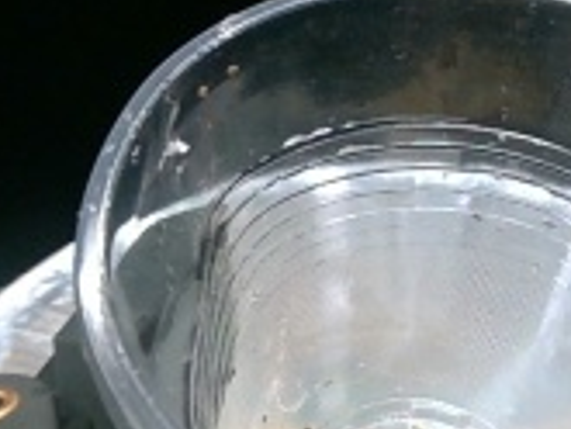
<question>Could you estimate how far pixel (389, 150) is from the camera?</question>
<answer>14.5 cm.</answer>
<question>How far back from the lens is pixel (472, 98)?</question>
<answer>14.0 cm.</answer>
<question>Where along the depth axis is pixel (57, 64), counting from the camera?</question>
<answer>104.3 cm.</answer>
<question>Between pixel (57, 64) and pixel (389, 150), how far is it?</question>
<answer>97.3 cm.</answer>
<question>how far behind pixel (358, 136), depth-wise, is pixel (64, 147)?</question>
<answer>97.1 cm.</answer>
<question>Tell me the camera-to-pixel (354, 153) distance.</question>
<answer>14.3 cm.</answer>
